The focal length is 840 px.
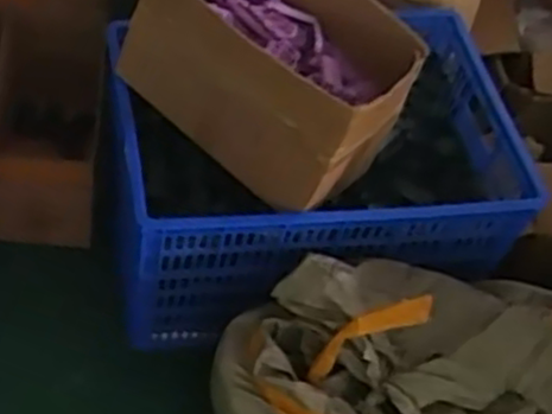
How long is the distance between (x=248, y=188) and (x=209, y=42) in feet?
0.728

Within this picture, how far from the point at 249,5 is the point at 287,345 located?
519 mm

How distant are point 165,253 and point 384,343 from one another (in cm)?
34.6

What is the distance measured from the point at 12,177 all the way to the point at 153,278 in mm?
320

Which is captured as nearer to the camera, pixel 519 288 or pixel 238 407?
pixel 238 407

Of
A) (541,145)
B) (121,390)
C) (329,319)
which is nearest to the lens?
(329,319)

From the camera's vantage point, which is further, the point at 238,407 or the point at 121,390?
the point at 121,390

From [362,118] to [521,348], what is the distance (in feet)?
1.404

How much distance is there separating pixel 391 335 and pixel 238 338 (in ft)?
0.752

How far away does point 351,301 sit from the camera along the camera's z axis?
4.094ft

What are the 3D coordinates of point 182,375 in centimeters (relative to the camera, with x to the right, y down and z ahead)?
(-16.4, 29.5, 145.0)

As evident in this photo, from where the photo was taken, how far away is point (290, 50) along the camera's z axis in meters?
1.243

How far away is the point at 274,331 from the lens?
4.167ft

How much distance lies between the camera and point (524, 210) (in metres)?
1.322

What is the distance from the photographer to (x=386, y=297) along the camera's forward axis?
128.3 centimetres

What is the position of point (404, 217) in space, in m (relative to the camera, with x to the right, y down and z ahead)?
(0.181, 0.017, 1.273)

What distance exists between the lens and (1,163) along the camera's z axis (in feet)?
4.484

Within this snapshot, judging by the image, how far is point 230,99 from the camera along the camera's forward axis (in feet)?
4.038

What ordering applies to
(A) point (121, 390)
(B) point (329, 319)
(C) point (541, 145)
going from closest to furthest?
(B) point (329, 319)
(A) point (121, 390)
(C) point (541, 145)

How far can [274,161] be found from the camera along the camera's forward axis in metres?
1.231

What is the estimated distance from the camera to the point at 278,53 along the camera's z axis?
124.5 cm

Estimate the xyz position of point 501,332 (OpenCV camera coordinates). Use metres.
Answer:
(0.324, 0.187, 1.295)

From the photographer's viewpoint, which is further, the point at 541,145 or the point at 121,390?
the point at 541,145
